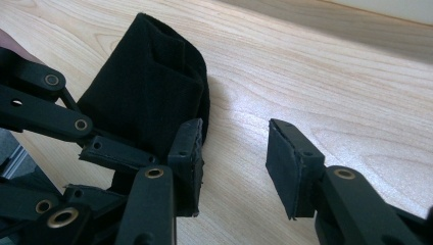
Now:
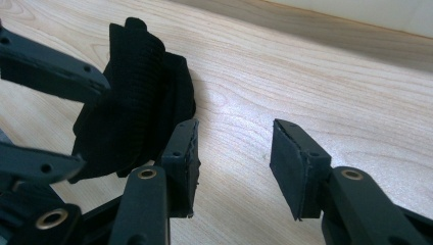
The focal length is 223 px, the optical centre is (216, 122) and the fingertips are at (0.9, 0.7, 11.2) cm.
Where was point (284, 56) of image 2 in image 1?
[300, 50]
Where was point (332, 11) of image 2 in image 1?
[354, 3]
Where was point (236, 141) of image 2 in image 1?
[247, 139]
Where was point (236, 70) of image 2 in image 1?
[248, 64]
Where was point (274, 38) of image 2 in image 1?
[289, 30]
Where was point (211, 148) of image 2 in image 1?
[221, 146]
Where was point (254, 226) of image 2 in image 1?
[265, 230]
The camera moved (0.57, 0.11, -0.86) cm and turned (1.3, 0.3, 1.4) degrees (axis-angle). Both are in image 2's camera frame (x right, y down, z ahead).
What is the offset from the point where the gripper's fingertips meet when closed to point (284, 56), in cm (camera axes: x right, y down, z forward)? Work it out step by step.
Same point in image 1: (300, 50)
Lens distortion: small
Corrected for the turn = (300, 50) rotated by (-1.3, -0.3, -1.4) degrees = (296, 54)
Parallax in x = 296 - 284 = 12 px
Pixels from centre = 296 - 216 = 80 px
Depth = (focal length * move right - pixels from centre * move ahead) / parallax = (223 * 0.57 - 80 * (-0.86)) / 12 = (127.11 - (-68.8)) / 12 = 195.91 / 12 = 16.3 cm
Right of the camera = (x - centre x) * depth / focal length = (284 - 216) * 16.3 / 223 = 5.0 cm
Down from the camera = (y - centre y) * depth / focal length = (56 - 122) * 16.3 / 223 = -4.8 cm
Offset = (right, down, depth) - fingertips = (5.0, -4.8, 16.3) - (0.9, 0.7, 11.2) = (4.1, -5.5, 5.1) cm
Between the fingers? no
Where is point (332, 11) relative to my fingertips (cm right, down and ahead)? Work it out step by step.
Same point in image 1: (354, 3)
Lens distortion: small
Corrected for the turn = (354, 3) rotated by (-1.3, -0.3, -1.4) degrees = (348, 7)
Parallax in x = 348 - 332 = 16 px
Pixels from centre = 348 - 216 = 132 px
Depth = (focal length * move right - pixels from centre * move ahead) / parallax = (223 * 0.57 - 132 * (-0.86)) / 16 = (127.11 - (-113.52)) / 16 = 240.63 / 16 = 15.0 cm
Right of the camera ≈ 7.9 cm
Down from the camera ≈ -7.5 cm
Offset = (right, down, depth) - fingertips = (7.9, -7.5, 15.0) - (0.9, 0.7, 11.2) = (7.0, -8.2, 3.8) cm
Between the fingers? no
